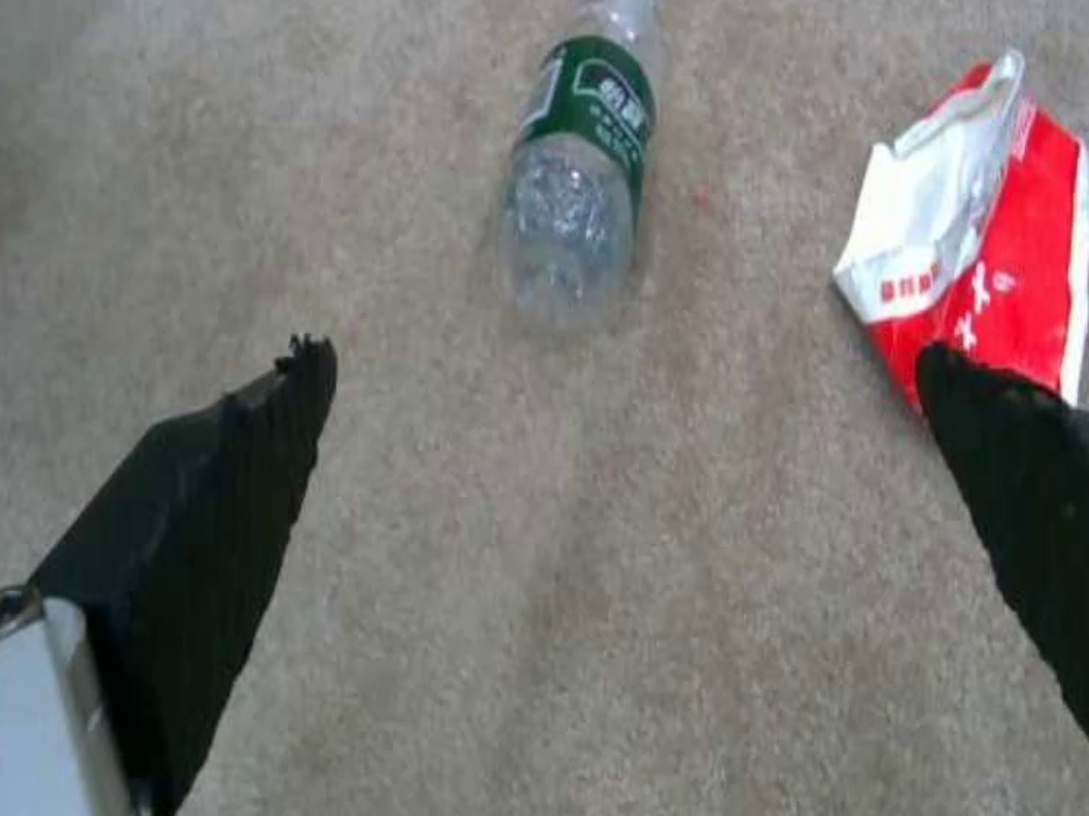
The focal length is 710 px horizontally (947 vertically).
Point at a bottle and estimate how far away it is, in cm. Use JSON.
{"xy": [583, 165], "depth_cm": 27.4}
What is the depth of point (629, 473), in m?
0.291
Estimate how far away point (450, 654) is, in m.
0.264
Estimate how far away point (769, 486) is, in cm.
28.7
